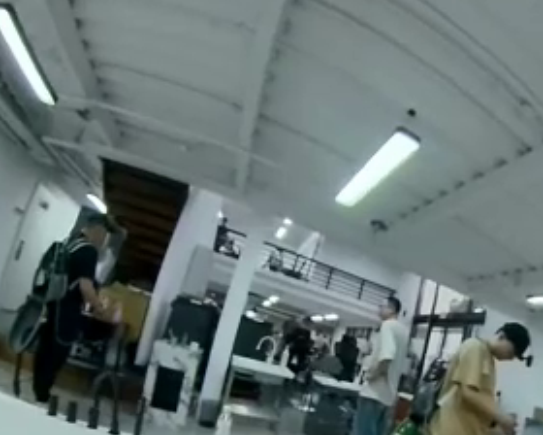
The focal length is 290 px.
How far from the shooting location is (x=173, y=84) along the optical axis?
267.5cm

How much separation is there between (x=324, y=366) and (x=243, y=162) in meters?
2.87

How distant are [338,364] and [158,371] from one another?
8.091 feet

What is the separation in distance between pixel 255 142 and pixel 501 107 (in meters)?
2.17

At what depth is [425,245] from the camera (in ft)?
11.78

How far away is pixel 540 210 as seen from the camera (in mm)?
2051

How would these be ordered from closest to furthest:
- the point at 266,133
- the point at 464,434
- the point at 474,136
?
the point at 464,434 < the point at 474,136 < the point at 266,133

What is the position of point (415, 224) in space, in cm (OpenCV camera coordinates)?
(150.6, 0.6, 292.5)

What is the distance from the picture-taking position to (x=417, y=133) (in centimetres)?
214.1

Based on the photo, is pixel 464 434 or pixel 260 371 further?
pixel 260 371

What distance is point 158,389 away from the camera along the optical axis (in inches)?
100.10

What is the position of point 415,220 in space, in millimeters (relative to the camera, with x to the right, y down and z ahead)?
(1503, -36, 2927)

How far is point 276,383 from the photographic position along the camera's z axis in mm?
2998

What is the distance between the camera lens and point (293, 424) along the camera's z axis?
306.7cm

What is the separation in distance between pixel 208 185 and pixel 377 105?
7.429 feet

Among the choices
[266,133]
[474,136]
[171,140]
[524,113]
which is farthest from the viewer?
[171,140]

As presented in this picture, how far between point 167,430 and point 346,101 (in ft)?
10.48

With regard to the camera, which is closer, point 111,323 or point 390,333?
point 390,333

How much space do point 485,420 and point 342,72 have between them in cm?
230.8

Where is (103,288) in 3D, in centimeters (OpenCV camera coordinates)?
(-203.0, 71.1, 347.0)

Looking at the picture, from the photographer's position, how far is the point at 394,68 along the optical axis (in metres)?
1.79

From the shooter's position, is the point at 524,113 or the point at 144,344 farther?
the point at 144,344

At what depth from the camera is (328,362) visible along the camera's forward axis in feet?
12.44
